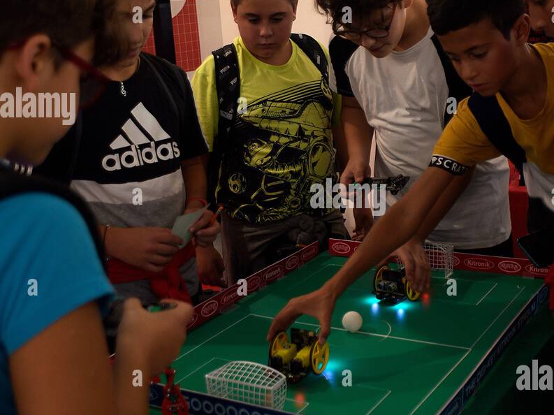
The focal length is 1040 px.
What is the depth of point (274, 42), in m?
2.973
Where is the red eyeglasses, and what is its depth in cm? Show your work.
Position in the image: (86, 75)
Edge pixels: (20, 41), (102, 92)
Span in the image = √((102 − 20)² + (92 − 41)²) = 97 px
True span ≈ 13.7 cm
Distance = focal length × true span / span in the image = 1040 × 13.7 / 97 = 146.9 cm
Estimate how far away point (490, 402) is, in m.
1.993
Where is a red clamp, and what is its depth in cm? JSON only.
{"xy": [174, 406], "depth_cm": 190.3}
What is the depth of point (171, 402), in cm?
191.2
